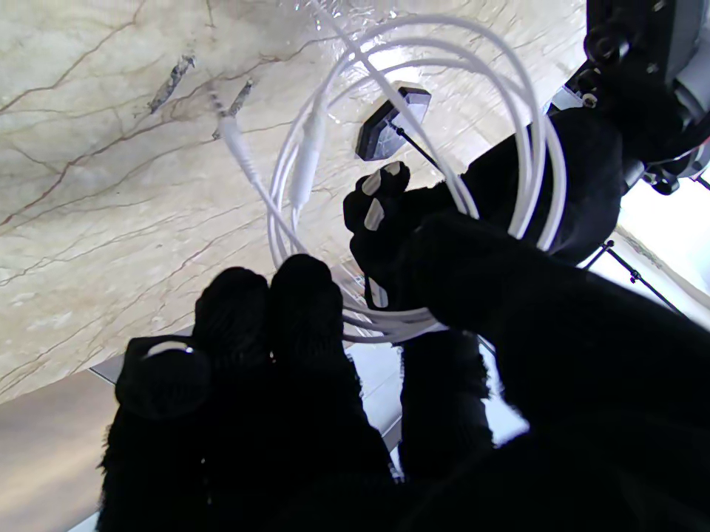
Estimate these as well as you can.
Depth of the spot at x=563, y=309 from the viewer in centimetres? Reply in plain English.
Measured from the camera, the spot at x=563, y=309 is 6.3 centimeters away.

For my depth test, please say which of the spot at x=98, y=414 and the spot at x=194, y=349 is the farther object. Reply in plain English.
Depth comparison of the spot at x=98, y=414 and the spot at x=194, y=349: the farther is the spot at x=98, y=414.

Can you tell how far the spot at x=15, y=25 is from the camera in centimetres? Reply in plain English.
Relative to the camera, the spot at x=15, y=25 sits at a depth of 15.8 centimeters.

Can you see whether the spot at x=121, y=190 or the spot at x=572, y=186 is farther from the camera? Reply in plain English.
Checking the spot at x=121, y=190 against the spot at x=572, y=186, the farther from the camera turns out to be the spot at x=121, y=190.

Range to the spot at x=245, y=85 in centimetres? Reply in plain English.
Measured from the camera, the spot at x=245, y=85 is 26.7 centimeters away.

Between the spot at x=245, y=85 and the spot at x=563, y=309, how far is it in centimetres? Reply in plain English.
Straight-line distance, the spot at x=563, y=309 to the spot at x=245, y=85: 26.3 centimeters.

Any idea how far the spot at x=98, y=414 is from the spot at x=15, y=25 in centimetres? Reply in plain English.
The distance of the spot at x=98, y=414 from the spot at x=15, y=25 is about 40.2 centimeters.

